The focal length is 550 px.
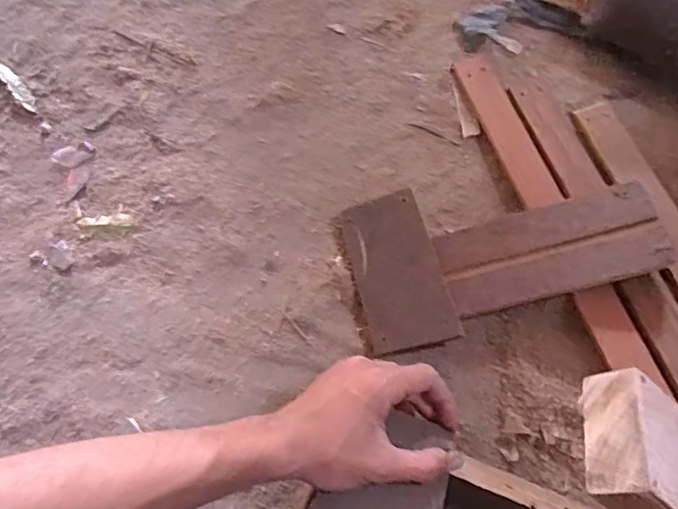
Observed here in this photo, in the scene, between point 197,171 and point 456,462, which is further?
point 197,171

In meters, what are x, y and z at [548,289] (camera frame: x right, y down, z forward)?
(0.184, 0.030, 0.506)

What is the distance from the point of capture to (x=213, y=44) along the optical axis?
0.610 metres

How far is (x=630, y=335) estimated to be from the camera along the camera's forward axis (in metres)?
0.509

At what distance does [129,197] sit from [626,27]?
549 mm

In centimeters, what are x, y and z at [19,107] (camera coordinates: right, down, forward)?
(-37.1, -17.0, 60.5)

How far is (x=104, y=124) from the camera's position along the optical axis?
23.41 inches

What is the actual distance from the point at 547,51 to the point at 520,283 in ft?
0.923

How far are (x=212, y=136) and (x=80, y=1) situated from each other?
264mm

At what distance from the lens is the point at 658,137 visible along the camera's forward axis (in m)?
0.586

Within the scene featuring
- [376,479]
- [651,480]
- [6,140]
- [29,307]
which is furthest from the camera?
[6,140]

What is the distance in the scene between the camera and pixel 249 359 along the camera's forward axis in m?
0.515

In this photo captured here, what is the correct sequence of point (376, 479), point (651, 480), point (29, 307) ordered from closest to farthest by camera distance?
point (651, 480), point (376, 479), point (29, 307)

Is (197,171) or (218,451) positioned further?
(197,171)

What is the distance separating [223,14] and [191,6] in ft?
0.158

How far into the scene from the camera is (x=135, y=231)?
1.841 feet

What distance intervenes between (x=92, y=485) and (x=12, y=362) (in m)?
0.327

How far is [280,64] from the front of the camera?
2.004ft

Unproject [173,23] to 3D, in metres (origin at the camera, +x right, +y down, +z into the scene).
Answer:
(-0.201, -0.279, 0.644)

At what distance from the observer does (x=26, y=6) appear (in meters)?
0.642

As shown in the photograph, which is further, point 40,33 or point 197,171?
point 40,33

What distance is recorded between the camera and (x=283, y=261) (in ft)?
1.801

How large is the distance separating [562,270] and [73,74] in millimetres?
564
